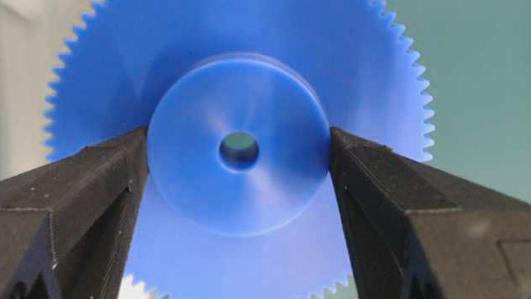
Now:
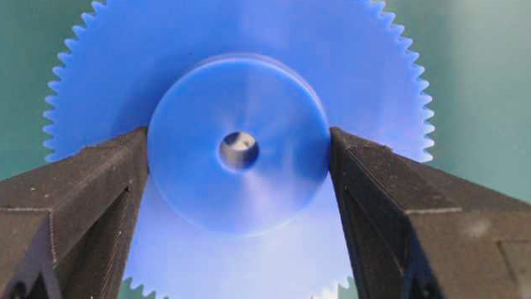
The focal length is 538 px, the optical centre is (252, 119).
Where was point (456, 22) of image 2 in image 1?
out of view
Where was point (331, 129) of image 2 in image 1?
moved
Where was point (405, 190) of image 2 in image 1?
on the gripper
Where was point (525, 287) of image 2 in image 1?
on the gripper
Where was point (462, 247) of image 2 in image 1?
on the gripper
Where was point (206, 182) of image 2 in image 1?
moved
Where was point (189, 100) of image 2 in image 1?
moved
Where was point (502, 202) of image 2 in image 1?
on the gripper
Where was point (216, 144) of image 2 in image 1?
moved
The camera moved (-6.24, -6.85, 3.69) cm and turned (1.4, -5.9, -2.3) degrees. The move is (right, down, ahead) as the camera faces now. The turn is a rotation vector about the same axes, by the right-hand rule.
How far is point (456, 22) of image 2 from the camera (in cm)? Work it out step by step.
In image 1: out of view, so can't triangulate
Depth ≈ 23.8 cm
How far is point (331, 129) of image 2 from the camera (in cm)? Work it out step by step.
In image 1: it moved, so can't triangulate
Depth ≈ 16.3 cm
